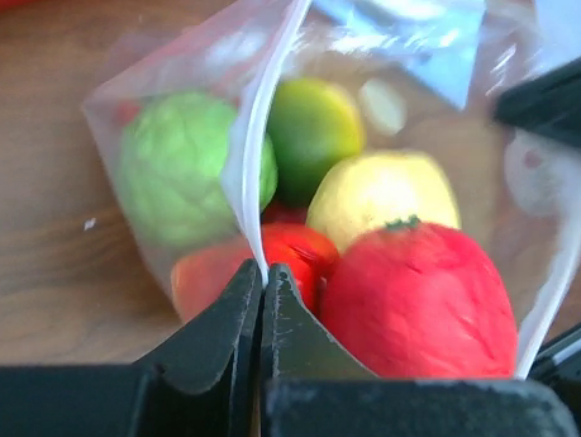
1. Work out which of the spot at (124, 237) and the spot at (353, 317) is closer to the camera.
spot at (353, 317)
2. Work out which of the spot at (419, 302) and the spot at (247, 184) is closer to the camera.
spot at (247, 184)
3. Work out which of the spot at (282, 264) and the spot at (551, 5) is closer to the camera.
spot at (282, 264)
